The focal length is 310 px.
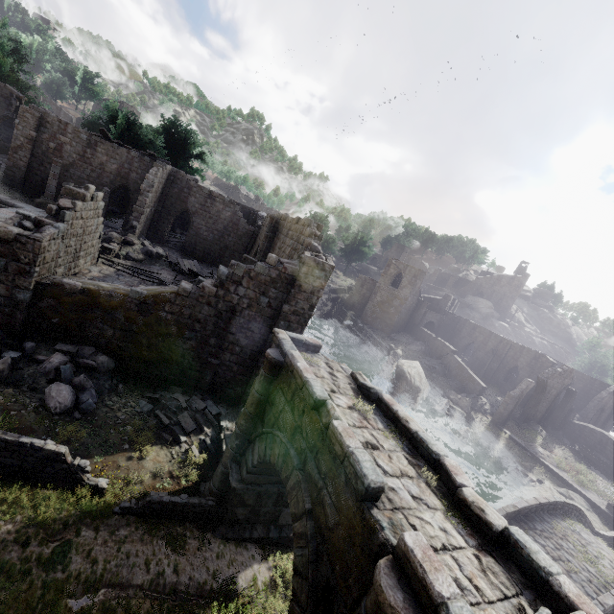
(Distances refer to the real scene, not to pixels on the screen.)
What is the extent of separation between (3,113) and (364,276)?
4794cm

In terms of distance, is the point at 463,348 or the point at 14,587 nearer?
the point at 14,587

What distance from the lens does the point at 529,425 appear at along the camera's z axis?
33.7m

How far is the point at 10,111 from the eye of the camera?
28.6 metres

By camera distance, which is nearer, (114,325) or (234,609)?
(234,609)

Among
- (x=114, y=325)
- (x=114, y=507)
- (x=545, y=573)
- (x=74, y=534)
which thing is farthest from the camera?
(x=114, y=325)

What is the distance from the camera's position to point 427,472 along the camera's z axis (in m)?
5.73

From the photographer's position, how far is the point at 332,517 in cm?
489

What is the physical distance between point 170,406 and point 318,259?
26.5 feet

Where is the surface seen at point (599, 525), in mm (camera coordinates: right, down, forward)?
(20578, 15374, 21625)

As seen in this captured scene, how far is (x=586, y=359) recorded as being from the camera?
6044 cm

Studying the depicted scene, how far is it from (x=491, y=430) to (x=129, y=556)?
34.2 meters

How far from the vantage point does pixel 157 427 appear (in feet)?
34.9

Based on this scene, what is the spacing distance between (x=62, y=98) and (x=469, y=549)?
357 ft

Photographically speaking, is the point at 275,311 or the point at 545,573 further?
the point at 275,311

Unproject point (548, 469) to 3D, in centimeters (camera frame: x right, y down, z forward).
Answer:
(2126, 1433, 2705)

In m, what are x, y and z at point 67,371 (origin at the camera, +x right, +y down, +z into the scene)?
(-7.96, 2.15, 10.21)

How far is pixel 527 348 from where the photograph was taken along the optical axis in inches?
1651

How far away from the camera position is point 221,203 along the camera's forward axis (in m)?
29.4

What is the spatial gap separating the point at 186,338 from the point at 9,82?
4484cm

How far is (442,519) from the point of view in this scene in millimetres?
4773

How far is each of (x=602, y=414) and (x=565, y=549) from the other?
1461 inches

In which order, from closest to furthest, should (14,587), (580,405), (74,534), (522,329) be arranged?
(14,587)
(74,534)
(580,405)
(522,329)
